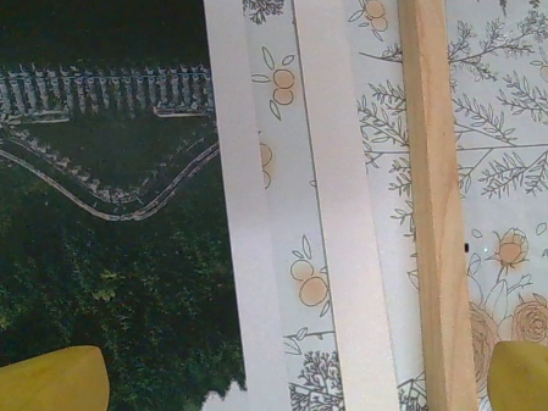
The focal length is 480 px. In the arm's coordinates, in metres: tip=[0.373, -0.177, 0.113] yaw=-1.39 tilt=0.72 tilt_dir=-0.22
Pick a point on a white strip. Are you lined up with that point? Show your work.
White strip: pixel (266, 383)
Spot straight below the gripper: (217, 329)
Offset right in the picture ≈ 0.020 m
Offset up in the picture ≈ -0.021 m
Picture right, in the arm's axes = (cos(yaw), sin(yaw)) = (cos(-1.39), sin(-1.39)) = (0.180, -0.984)
Picture up, in the arm's axes = (-sin(yaw), cos(yaw)) = (0.984, 0.180)
Move = offset right · picture right + offset up · picture up = 0.020 · (0.180, -0.984) + (-0.021) · (0.984, 0.180) = (-0.017, -0.023) m
Goal = tip + move = (0.373, -0.177) + (-0.017, -0.023) = (0.356, -0.200) m
Length of the move = √((-0.017)² + (-0.023)²) = 0.029 m
Lined up (within 0.02 m)? 0.029 ≥ 0.02, so no
